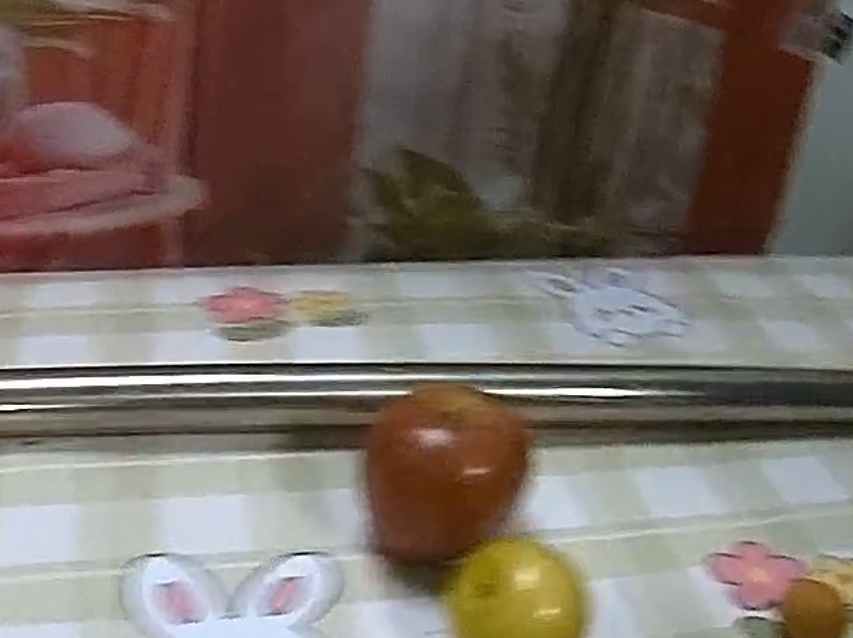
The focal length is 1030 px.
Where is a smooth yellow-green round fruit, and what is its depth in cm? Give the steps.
Pixel: (517, 601)
Endpoints: (452, 624), (585, 595)
Size in the image = √((585 − 452)² + (624 − 595)²) = 136 px
True size ≈ 4.4 cm
Distance from the camera = focal length × true size / size in the image = 1030 × 4.4 / 136 = 33.3 cm
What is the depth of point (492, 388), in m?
0.439
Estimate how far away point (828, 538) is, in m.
0.430
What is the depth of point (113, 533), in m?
0.365
